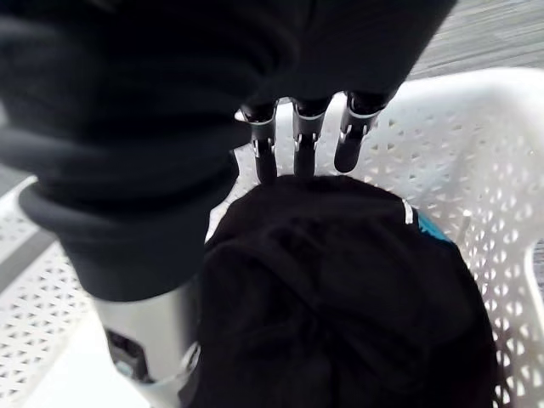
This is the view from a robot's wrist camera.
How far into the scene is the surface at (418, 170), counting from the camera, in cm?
22.3 cm
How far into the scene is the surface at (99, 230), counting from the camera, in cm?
5.4 cm
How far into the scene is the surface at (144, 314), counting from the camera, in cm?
7.1 cm
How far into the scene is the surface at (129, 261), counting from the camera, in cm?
6.2 cm
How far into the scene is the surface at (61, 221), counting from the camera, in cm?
5.3 cm
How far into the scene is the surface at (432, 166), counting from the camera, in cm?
21.9 cm
